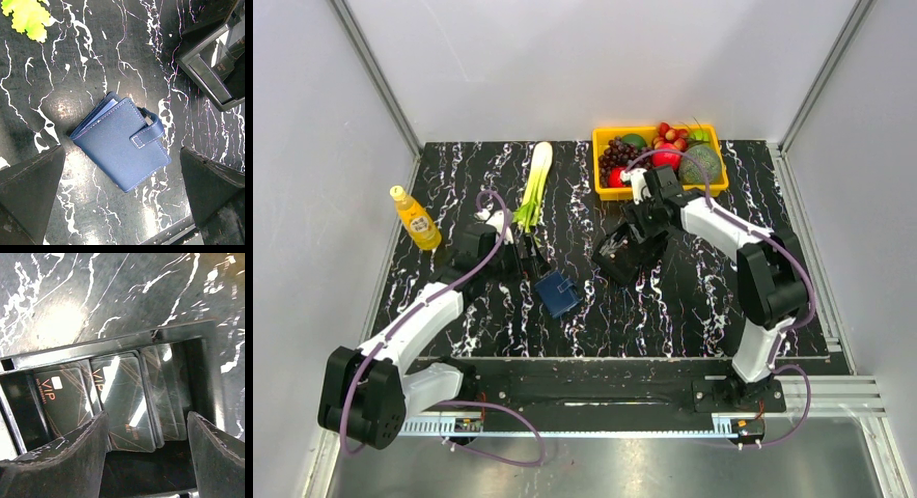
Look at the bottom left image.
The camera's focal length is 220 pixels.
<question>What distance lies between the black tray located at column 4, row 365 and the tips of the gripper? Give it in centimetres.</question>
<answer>Roughly 9.3 cm.</answer>
